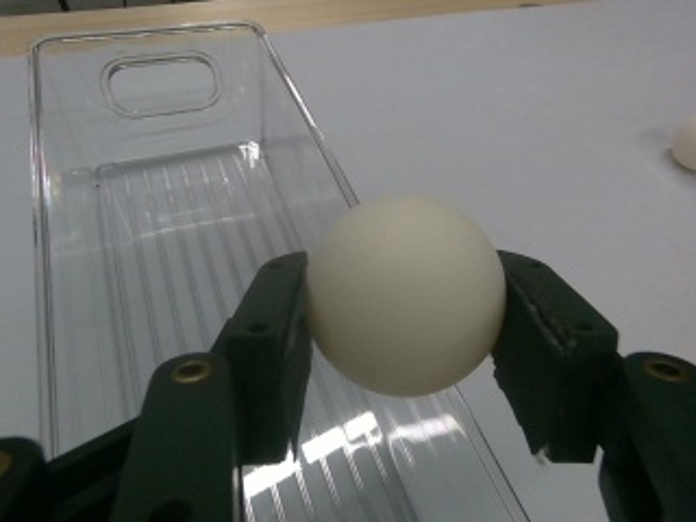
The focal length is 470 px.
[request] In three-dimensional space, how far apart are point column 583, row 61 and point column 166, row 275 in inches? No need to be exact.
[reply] roughly 15 in
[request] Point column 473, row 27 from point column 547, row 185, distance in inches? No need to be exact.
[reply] roughly 7 in
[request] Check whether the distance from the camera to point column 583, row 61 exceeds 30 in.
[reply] no
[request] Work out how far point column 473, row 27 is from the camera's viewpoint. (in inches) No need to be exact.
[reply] roughly 16 in
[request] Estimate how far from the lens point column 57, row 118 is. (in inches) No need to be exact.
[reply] roughly 9 in
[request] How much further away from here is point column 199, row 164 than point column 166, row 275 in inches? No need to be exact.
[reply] roughly 2 in
